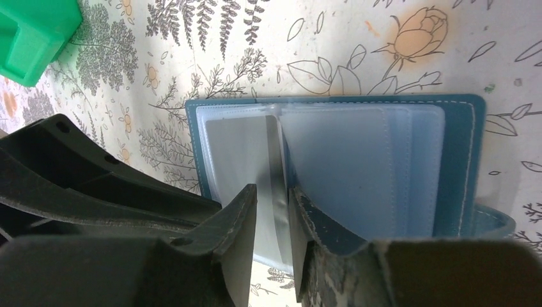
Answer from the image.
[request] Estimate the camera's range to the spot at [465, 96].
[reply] 10.0 centimetres
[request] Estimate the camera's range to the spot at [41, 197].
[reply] 12.9 centimetres
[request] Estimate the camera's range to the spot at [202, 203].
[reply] 17.8 centimetres
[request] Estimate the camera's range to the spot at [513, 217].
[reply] 9.9 centimetres
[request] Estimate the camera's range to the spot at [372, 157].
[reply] 12.0 centimetres
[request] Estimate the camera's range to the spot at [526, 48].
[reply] 8.8 centimetres
